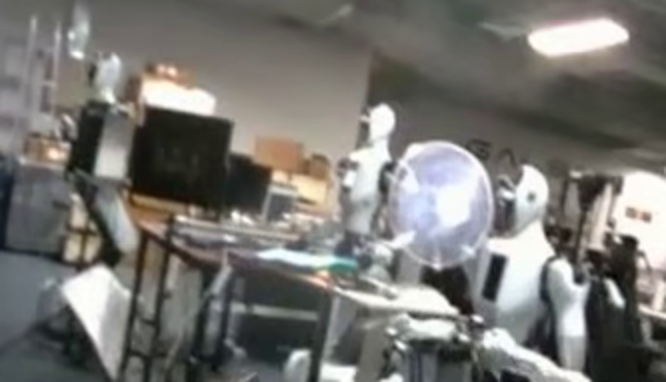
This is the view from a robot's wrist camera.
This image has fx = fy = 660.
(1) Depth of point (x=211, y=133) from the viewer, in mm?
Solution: 2266 mm
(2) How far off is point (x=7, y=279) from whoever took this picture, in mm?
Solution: 4618 mm
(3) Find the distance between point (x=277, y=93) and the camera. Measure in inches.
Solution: 276.7 in
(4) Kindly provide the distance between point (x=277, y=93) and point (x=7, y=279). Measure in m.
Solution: 3.365 m
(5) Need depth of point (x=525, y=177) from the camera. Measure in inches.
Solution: 83.0 in
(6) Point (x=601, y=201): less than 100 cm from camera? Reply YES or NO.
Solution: NO
